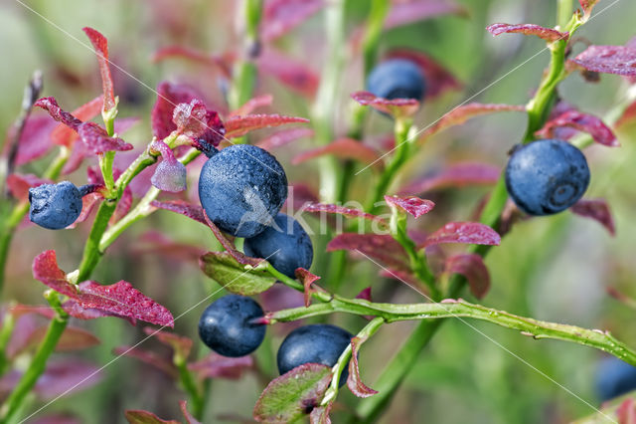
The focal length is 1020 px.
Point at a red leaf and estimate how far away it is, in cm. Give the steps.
Location: (100, 294)
Edge pixels: (33, 267), (173, 321)
Apparent size = √((173 - 33)² + (321 - 267)²) = 150 px
Physical size ≈ 1.3 cm
Distance from the camera = focal length × physical size / apparent size = 1020 × 1.3 / 150 = 8.8 cm
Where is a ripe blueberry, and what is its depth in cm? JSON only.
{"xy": [242, 189], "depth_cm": 8.8}
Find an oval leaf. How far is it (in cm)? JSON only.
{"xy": [235, 274], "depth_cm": 9.4}
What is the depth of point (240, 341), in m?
0.096
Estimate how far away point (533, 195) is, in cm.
10.0
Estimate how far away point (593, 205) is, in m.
0.112
